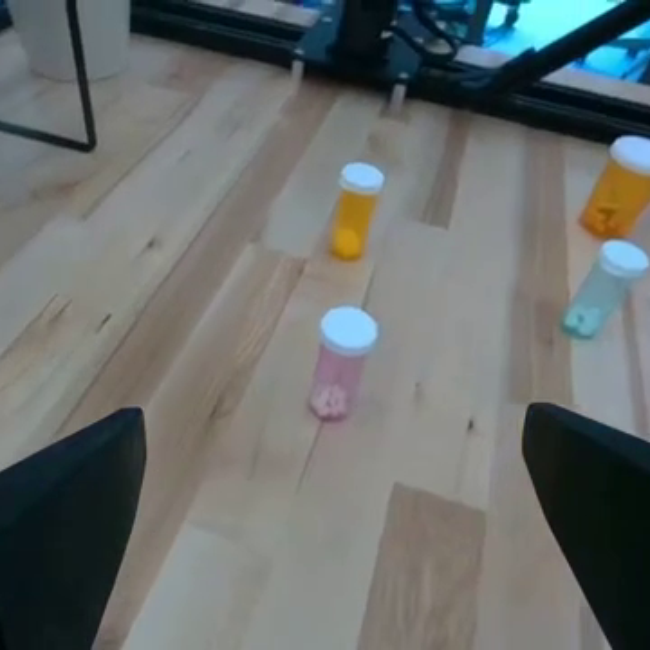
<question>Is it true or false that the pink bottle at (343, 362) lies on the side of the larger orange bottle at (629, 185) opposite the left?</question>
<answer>False.</answer>
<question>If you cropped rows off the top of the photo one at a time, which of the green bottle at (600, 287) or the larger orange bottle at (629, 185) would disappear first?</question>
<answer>The larger orange bottle.</answer>
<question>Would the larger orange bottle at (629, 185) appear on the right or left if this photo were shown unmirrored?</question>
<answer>Right.</answer>
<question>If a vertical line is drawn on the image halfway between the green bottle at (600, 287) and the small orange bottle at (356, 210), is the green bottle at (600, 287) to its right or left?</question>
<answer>Right.</answer>
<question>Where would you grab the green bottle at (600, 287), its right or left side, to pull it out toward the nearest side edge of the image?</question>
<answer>Right.</answer>
